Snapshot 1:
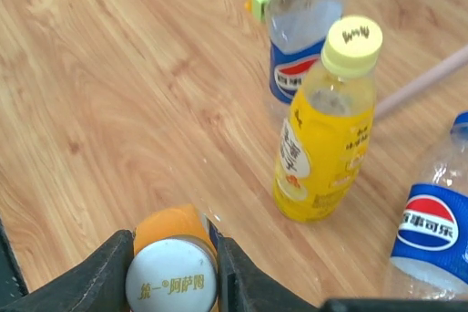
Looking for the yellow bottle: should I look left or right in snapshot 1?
Right
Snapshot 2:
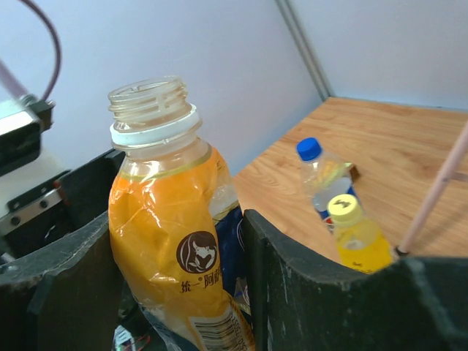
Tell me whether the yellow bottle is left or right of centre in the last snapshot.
Right
